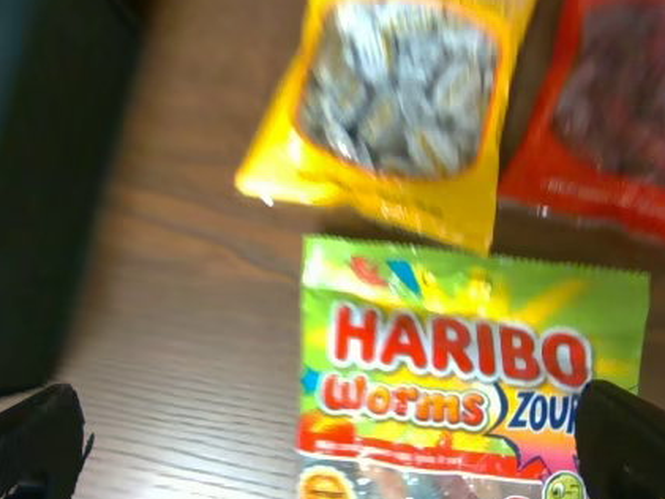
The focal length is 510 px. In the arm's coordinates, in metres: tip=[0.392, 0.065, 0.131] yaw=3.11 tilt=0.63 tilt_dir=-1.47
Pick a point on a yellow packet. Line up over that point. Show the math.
Yellow packet: at (379, 133)
Going straight down, the gripper lands at: (348, 377)
Error right in the image ≈ 0.014 m
Error up in the image ≈ 0.100 m
Image right, in the arm's axes = (cos(yaw), sin(yaw)) = (cos(3.11), sin(3.11)) = (-1.000, 0.032)
Image up, in the arm's axes = (-sin(yaw), cos(yaw)) = (-0.032, -1.000)
Move = error right · image right + error up · image up = 0.014 · (-1.000, 0.032) + 0.100 · (-0.032, -1.000) = (-0.017, -0.100) m
Goal = tip + move = (0.392, 0.065) + (-0.017, -0.100) = (0.375, -0.035) m
Distance to move = √((-0.017)² + (-0.100)²) = 0.101 m
Lined up before the move (within 0.02 m)? 0.101 ≥ 0.02, so no
